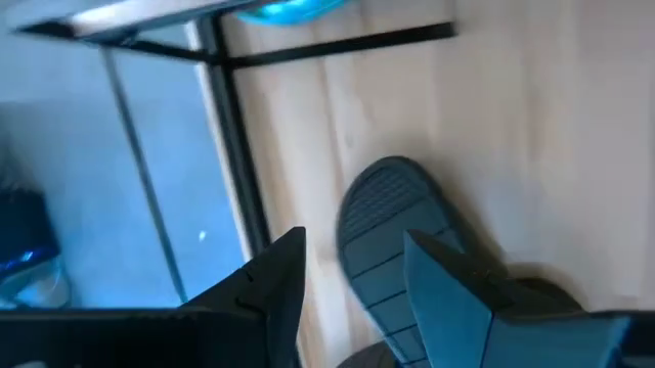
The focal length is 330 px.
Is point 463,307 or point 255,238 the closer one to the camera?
point 463,307

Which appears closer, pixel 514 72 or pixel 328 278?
pixel 514 72

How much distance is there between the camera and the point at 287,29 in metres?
0.29

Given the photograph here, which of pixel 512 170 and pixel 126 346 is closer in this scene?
pixel 126 346

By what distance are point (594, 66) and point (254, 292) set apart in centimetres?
26.7

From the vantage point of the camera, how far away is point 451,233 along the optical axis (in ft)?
0.77

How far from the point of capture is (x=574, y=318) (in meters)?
0.04

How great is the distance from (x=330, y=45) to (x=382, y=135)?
3.52 inches

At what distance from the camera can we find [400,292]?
10.48 inches

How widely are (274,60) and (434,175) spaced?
0.587ft

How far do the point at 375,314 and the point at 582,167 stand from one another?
0.20 m

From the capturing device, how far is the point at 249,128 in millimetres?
341

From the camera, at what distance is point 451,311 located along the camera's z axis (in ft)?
0.24

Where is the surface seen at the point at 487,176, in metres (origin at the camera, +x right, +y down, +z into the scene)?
(0.128, -0.009, 0.268)

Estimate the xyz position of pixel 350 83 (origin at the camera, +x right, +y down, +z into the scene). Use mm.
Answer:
(18, -90, 287)

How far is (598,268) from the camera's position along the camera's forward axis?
25.7cm

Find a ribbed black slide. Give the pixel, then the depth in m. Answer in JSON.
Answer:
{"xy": [384, 221], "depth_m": 0.260}

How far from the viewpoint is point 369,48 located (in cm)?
27.2
